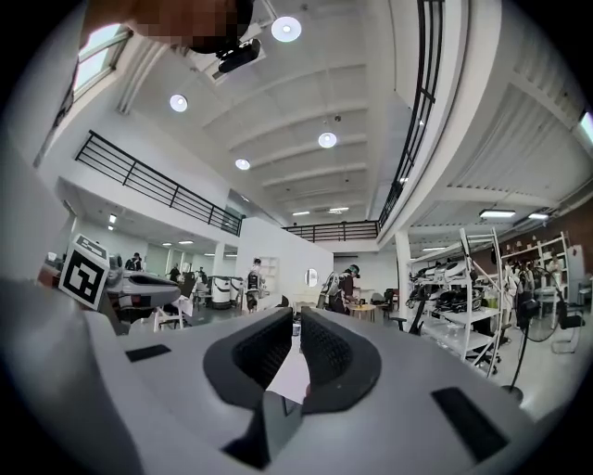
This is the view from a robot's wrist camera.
1. how far away is the surface at (383, 302) from the camera in this shot
A. 5.30 m B. 3.69 m C. 7.62 m
B. 3.69 m
2. Q: distance between the surface at (384, 137) and the surface at (263, 169)?
A. 5.65 m B. 3.32 m
A. 5.65 m
3. For this image, determine the depth of the surface at (323, 187).
A. 13.87 m B. 7.80 m
B. 7.80 m
4. How far into the scene is the surface at (384, 137), counting from the camera?
A. 3.54 m B. 6.68 m C. 1.88 m
A. 3.54 m
5. What is the depth value of the surface at (410, 156)?
A. 1.03 m B. 2.16 m
B. 2.16 m
6. Report the depth value at the surface at (366, 173).
A. 3.23 m B. 1.62 m C. 6.42 m
C. 6.42 m
